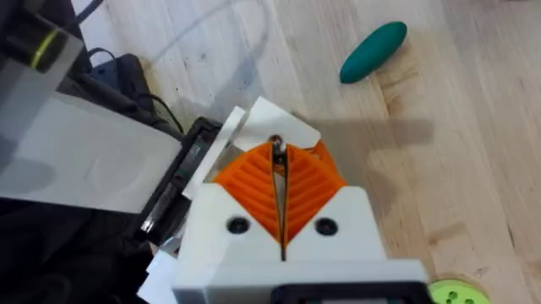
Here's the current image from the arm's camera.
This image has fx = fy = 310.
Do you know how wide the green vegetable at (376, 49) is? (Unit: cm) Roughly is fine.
3 centimeters
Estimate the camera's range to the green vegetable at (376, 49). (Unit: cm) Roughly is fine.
35 centimeters
